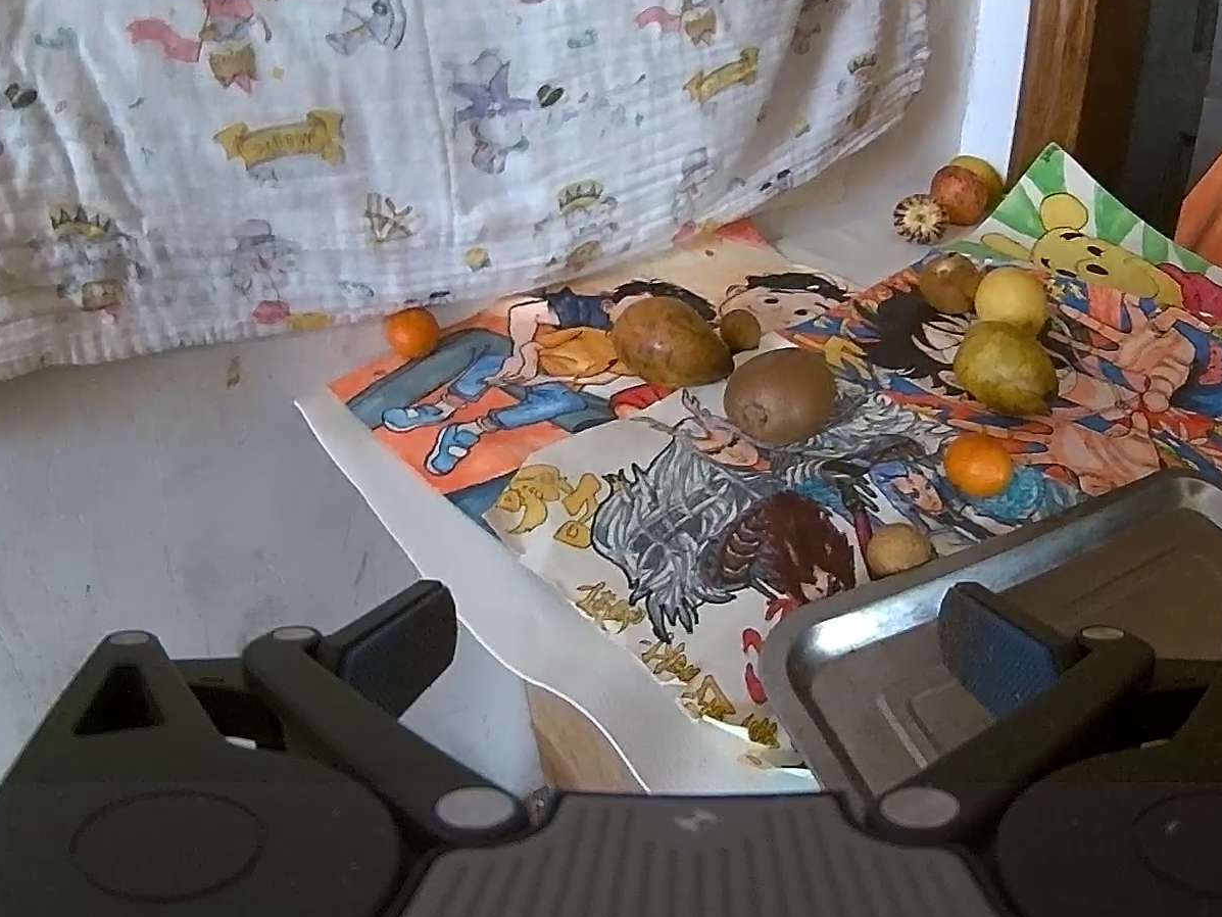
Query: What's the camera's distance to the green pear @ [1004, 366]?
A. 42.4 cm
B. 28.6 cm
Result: A
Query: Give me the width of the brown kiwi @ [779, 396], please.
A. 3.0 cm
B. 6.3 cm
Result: B
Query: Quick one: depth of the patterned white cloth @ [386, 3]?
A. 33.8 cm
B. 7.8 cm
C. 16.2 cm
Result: A
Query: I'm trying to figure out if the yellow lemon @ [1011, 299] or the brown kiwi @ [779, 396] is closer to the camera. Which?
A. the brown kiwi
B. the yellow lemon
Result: A
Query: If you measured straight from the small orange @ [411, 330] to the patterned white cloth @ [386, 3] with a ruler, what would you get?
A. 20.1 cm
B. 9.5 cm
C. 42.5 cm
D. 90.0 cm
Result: A
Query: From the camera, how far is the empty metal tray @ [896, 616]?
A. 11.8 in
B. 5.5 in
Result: A
